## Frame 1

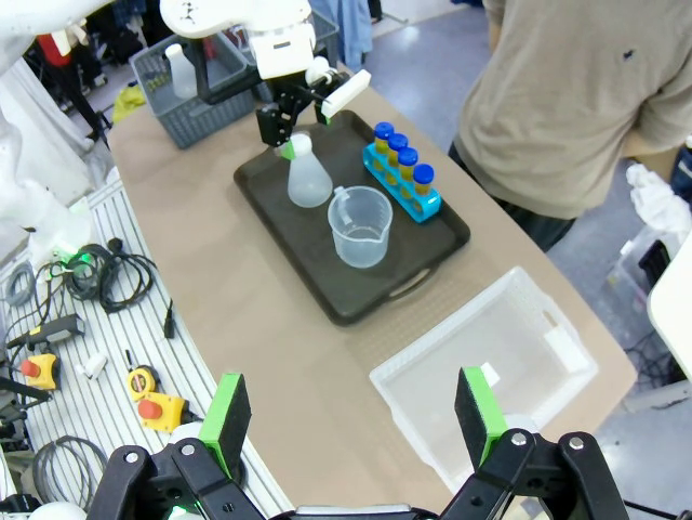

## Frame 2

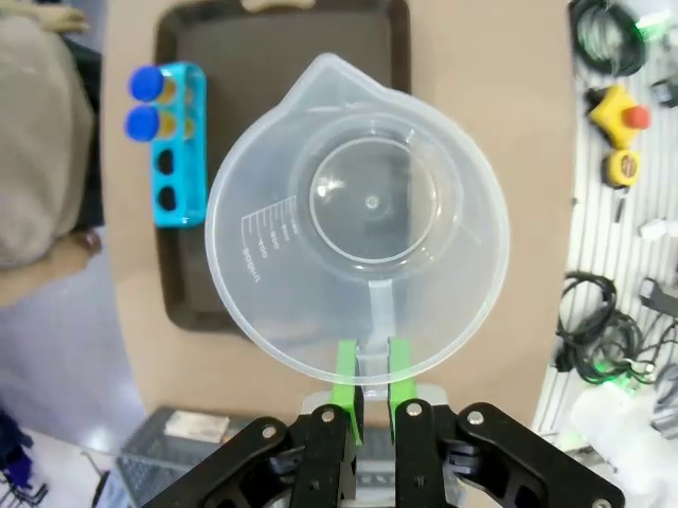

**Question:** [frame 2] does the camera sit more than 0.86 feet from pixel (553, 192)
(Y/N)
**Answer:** Y

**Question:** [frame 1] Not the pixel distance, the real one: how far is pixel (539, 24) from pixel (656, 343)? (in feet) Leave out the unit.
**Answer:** 5

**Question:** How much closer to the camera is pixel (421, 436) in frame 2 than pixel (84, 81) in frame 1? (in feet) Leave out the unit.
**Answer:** 7

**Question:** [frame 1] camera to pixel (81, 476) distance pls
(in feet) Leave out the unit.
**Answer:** 2

